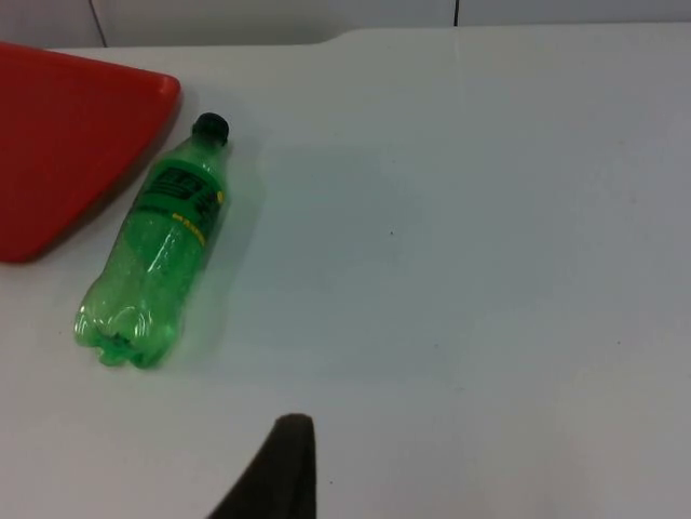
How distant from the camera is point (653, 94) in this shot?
0.640 meters

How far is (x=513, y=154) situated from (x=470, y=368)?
233 mm

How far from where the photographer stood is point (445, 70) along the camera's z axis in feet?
2.229

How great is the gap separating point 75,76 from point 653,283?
580mm

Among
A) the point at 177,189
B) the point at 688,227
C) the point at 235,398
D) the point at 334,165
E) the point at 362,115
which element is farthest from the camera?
the point at 362,115

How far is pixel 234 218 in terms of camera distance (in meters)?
0.553

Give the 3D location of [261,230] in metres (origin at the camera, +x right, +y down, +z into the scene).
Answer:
(-0.068, -0.039, 0.543)

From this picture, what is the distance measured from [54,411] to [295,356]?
16.3 cm

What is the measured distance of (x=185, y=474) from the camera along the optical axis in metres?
0.410

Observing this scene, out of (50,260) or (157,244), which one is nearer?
(157,244)

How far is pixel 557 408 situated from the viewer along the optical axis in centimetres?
42.9

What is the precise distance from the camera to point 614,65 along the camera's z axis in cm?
67.4

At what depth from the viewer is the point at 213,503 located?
39.8cm

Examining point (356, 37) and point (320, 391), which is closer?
point (320, 391)

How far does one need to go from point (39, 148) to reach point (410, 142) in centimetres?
34.3

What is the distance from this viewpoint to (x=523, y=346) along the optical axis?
460mm

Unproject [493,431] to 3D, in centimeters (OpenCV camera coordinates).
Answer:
(9.5, 9.8, 41.9)

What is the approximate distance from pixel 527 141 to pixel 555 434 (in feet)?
0.958

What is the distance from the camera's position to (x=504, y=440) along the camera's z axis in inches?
16.36

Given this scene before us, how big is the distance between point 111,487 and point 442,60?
51.8 cm

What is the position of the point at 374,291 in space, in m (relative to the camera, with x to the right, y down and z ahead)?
(0.023, 0.010, 0.497)

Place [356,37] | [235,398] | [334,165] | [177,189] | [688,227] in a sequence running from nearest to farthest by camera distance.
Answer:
[235,398] → [177,189] → [688,227] → [334,165] → [356,37]
